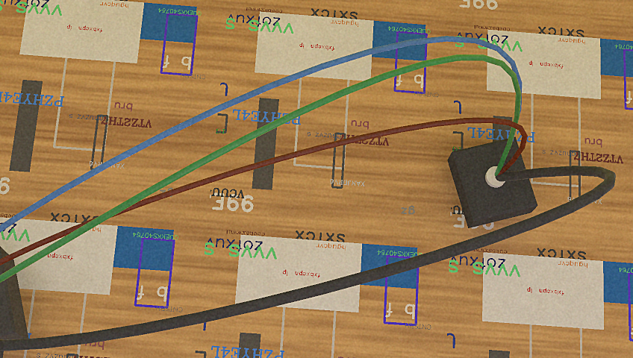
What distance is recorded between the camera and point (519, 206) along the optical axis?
0.836 metres

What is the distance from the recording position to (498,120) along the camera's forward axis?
0.729m

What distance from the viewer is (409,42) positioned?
25.91 inches

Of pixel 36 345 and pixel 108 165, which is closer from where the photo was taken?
pixel 108 165

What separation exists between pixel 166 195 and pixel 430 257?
181 millimetres

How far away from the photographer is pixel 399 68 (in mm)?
596

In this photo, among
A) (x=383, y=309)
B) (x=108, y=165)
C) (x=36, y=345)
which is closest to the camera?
(x=108, y=165)

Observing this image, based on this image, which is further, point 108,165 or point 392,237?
point 392,237

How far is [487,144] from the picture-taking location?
2.788 ft

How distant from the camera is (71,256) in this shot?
0.834 metres

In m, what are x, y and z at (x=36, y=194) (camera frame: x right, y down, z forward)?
(-0.220, 0.012, 0.847)

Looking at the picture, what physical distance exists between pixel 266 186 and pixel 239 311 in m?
0.230

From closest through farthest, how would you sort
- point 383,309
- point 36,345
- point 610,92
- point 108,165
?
point 108,165, point 36,345, point 383,309, point 610,92

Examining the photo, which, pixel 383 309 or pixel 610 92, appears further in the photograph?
pixel 610 92

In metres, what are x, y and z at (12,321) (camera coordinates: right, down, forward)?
(-0.218, 0.102, 0.770)

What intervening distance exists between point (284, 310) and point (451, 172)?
6.85 inches

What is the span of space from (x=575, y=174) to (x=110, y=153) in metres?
0.362

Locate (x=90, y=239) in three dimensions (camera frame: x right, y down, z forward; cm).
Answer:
(-17.6, 4.7, 83.9)

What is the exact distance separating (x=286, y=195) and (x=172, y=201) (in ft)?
0.297

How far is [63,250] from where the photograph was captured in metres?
0.835

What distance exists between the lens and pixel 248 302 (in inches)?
25.16

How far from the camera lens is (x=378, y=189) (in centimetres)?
86.2

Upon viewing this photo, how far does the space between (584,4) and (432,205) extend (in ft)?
0.738
